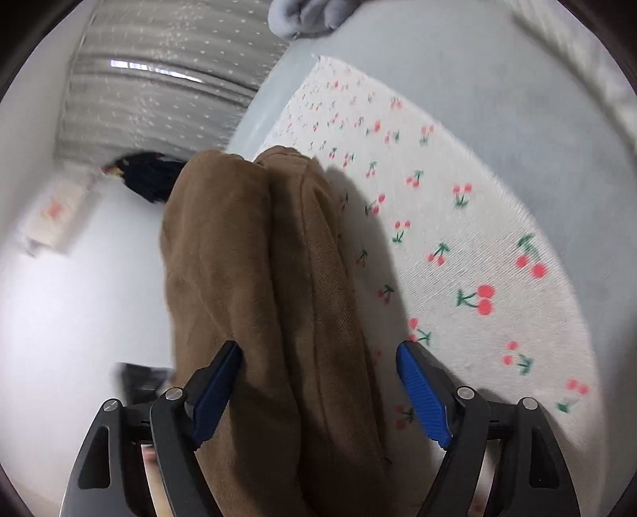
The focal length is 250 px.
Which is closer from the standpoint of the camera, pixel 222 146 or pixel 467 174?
pixel 467 174

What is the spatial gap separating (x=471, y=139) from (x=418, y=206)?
0.169ft

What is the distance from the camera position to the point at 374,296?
139mm

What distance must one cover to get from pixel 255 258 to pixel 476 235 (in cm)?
10.8

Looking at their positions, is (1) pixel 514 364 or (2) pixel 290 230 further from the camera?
(2) pixel 290 230

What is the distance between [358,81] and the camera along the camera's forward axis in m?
0.204

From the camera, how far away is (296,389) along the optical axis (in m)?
0.106

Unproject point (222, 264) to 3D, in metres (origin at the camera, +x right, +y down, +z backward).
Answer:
(-0.051, -0.007, -0.120)

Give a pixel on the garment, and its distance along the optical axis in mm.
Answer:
(255, 278), 117 mm

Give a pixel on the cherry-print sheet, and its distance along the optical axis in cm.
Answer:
(458, 239), 10.1 cm

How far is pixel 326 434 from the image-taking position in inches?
3.69

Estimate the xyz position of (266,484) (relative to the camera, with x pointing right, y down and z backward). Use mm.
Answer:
(-24, 94, -80)

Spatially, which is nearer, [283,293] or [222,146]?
[283,293]

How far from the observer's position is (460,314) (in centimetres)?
9.4

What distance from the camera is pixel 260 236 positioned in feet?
0.421

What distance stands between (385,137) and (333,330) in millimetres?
143

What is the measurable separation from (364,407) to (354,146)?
19.2 cm

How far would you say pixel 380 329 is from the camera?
0.131 metres

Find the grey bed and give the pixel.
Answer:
(458, 80)

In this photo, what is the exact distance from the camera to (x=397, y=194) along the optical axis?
0.139 meters
